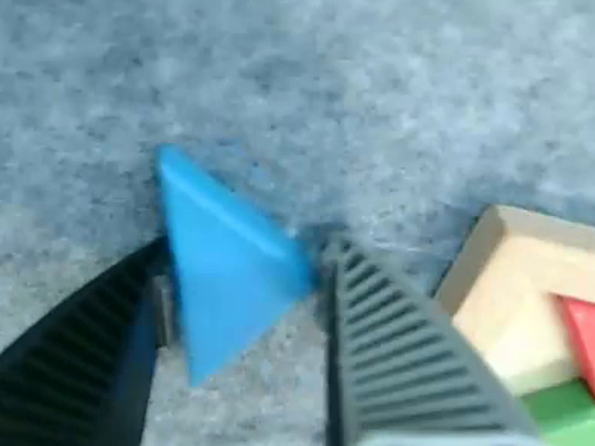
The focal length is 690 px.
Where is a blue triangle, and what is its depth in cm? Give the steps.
Pixel: (219, 259)
Edges: (174, 266), (305, 246)
Size in the image = √((305 − 174)² + (266 − 246)²) = 133 px
Actual size ≈ 2.4 cm
Distance from the camera = focal length × actual size / size in the image = 690 × 2.4 / 133 = 12.5 cm
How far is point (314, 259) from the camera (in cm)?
12.6
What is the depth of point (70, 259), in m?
0.133
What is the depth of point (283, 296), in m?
0.124
